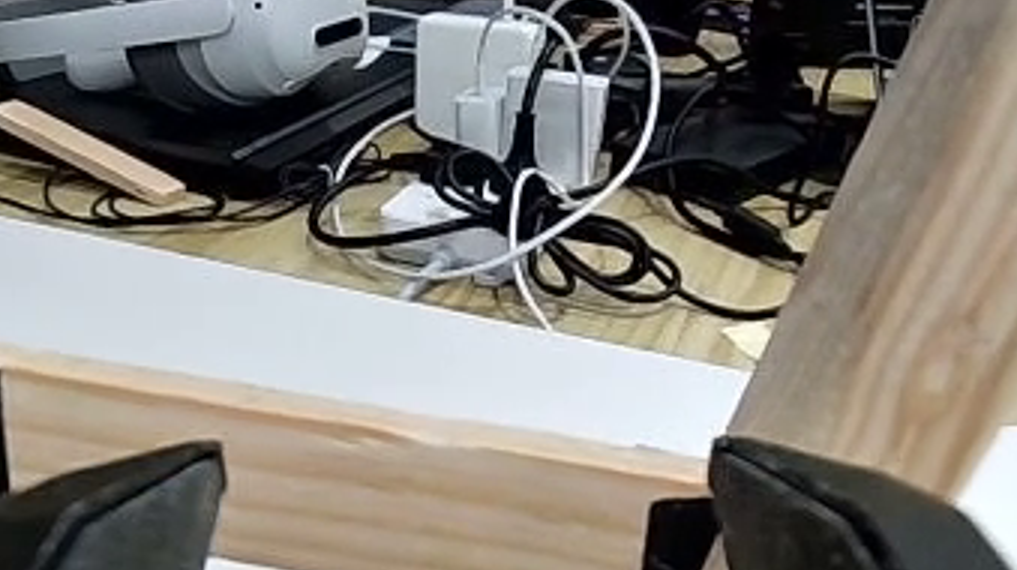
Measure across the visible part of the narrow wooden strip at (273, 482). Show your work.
Real size ≈ 2.6 cm
Edge pixels: (260, 562), (288, 394)
Size in pixels = √((288 - 260)² + (562 - 394)²) = 170 px
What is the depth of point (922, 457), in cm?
9.6
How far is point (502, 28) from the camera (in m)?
0.550
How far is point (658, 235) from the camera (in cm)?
56.7
